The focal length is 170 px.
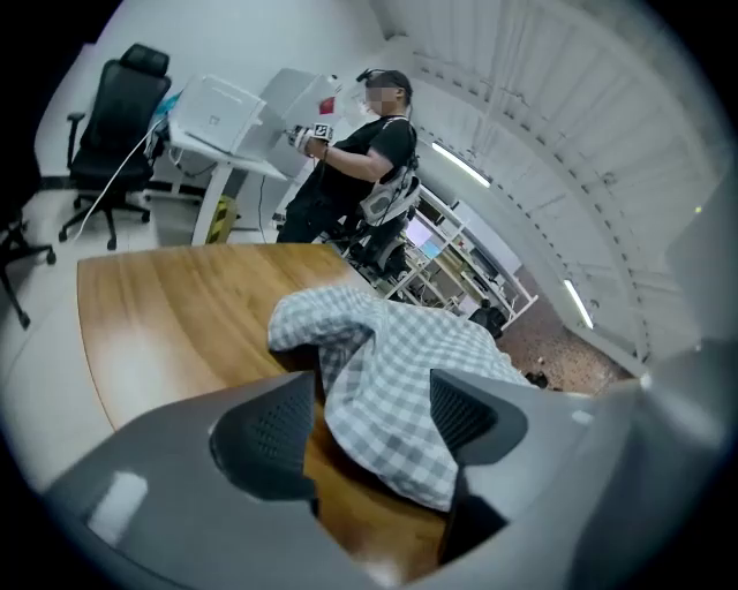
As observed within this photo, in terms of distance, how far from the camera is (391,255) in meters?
2.051

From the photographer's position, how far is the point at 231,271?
0.209m

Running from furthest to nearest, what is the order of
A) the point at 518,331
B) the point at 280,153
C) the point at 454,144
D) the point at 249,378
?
the point at 518,331 > the point at 454,144 > the point at 280,153 > the point at 249,378

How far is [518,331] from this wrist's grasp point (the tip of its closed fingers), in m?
6.084

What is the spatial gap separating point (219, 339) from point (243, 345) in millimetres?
27

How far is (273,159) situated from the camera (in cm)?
106.7

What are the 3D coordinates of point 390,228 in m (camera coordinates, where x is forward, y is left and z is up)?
(1.794, -0.210, 0.649)

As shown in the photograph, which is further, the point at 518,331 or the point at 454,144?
the point at 518,331

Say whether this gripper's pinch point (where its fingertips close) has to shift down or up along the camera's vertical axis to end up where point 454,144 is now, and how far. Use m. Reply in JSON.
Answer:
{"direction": "up", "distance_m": 2.723}

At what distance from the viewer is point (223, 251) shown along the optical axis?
21.9cm

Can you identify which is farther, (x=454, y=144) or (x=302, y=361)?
(x=454, y=144)

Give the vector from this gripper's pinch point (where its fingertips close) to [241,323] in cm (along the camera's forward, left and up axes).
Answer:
(6.4, 16.0, 1.3)

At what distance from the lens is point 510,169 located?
1.934 m

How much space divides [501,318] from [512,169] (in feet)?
7.452

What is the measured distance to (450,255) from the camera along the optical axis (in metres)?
2.894

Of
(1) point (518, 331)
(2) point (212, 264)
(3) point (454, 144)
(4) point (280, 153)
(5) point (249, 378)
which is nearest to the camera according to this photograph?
(5) point (249, 378)

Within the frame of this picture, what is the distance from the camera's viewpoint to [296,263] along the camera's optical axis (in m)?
0.344

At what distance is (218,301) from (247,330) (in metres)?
0.051

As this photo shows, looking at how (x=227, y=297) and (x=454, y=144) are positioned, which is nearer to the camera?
(x=227, y=297)

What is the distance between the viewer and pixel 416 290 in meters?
3.380

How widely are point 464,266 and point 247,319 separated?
3.275 m

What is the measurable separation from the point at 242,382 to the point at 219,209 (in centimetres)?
107.4

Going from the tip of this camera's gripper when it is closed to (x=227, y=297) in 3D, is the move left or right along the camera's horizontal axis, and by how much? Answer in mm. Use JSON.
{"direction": "left", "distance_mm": 187}

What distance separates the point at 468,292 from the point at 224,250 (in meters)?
3.267

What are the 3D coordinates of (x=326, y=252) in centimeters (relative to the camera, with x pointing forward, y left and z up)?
(48.3, 12.6, 10.4)

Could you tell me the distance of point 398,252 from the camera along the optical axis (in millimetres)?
2055

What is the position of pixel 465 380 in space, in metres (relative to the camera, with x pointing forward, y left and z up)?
(0.086, -0.054, -0.053)
